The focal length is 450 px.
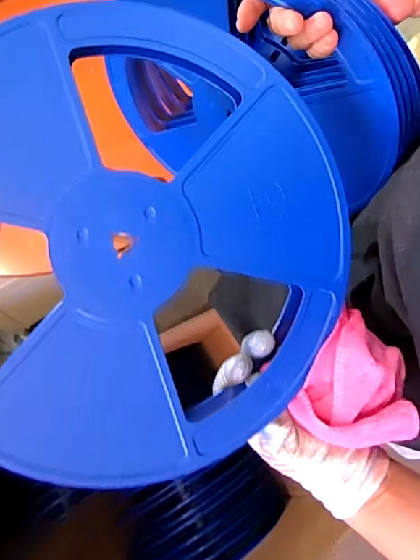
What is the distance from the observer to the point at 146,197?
31.0 cm

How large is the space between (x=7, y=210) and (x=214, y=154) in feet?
0.48

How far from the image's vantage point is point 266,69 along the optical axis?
1.034 feet

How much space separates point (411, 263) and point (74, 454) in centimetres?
25.1

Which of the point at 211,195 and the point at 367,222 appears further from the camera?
the point at 367,222

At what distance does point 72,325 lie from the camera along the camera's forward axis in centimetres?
30.9

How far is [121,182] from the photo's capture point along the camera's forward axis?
30.6 centimetres

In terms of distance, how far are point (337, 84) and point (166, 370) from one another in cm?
28.4

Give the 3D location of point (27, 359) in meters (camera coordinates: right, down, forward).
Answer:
(-0.126, 0.054, 0.307)

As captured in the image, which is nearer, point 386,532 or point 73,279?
point 73,279

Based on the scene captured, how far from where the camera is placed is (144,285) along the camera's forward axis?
12.35 inches

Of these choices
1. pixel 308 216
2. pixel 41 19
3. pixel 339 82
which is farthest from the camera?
pixel 339 82

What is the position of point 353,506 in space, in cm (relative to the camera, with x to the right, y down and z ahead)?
(10.5, 16.6, 36.7)

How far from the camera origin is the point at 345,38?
344mm

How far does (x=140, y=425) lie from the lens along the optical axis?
0.33 m

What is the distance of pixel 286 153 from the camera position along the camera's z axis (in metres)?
0.33

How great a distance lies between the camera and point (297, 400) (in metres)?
0.34

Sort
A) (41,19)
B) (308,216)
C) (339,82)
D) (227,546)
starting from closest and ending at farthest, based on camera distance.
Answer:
(41,19) < (308,216) < (339,82) < (227,546)

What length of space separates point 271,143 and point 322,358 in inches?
6.25

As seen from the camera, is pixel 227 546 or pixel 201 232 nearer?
pixel 201 232

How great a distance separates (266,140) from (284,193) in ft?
0.13

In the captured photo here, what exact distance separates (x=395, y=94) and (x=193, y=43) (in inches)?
7.51

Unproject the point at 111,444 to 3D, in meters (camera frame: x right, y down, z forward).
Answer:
(-0.069, 0.112, 0.322)
